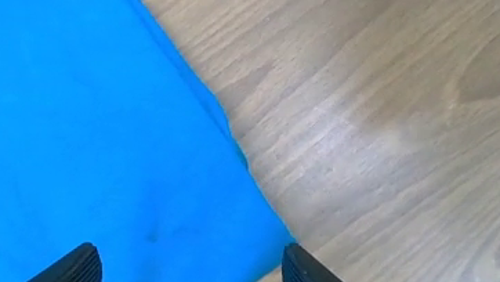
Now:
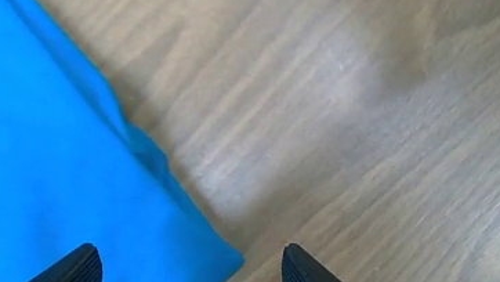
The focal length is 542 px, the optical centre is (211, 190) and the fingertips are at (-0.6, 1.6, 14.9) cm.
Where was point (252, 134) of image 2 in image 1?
[316, 153]
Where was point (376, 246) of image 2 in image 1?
[401, 247]
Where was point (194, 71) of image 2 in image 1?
[277, 100]
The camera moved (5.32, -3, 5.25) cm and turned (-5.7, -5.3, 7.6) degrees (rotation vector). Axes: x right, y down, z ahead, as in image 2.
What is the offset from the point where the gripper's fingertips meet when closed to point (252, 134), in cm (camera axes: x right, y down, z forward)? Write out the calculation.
Match in image 1: (316, 153)
Lens distortion: small
Without the rotation = (316, 153) rotated by (5.7, 5.3, -7.6) degrees = (361, 79)
Disparity in x = 361 - 252 = 109 px
Pixels from centre = 361 - 211 = 150 px
Depth = (focal length · move right - pixels from centre · move ahead) / disparity = (542 · 5.32 - 150 · 5.25) / 109 = (2883.44 - 787.5) / 109 = 2095.94 / 109 = 19.2 cm
Right of the camera = (x - centre x) · depth / focal length = (252 - 211) · 19.2 / 542 = 1.5 cm
Down from the camera = (y - centre y) · depth / focal length = (134 - 190) · 19.2 / 542 = -2.0 cm
Offset = (right, down, depth) - fingertips = (1.5, -2.0, 19.2) - (-0.6, 1.6, 14.9) = (2.1, -3.6, 4.3) cm
Between the fingers? no
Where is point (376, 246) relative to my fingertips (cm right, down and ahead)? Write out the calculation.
Match in image 1: (401, 247)
Lens distortion: small
Without the rotation = (401, 247) rotated by (5.7, 5.3, -7.6) degrees = (461, 164)
Disparity in x = 461 - 376 = 85 px
Pixels from centre = 461 - 211 = 250 px
Depth = (focal length · move right - pixels from centre · move ahead) / disparity = (542 · 5.32 - 250 · 5.25) / 85 = (2883.44 - 1312.5) / 85 = 1570.94 / 85 = 18.5 cm
Right of the camera = (x - centre x) · depth / focal length = (376 - 211) · 18.5 / 542 = 5.6 cm
Down from the camera = (y - centre y) · depth / focal length = (246 - 190) · 18.5 / 542 = 1.9 cm
Offset = (right, down, depth) - fingertips = (5.6, 1.9, 18.5) - (-0.6, 1.6, 14.9) = (6.2, 0.3, 3.6) cm
Between the fingers? no
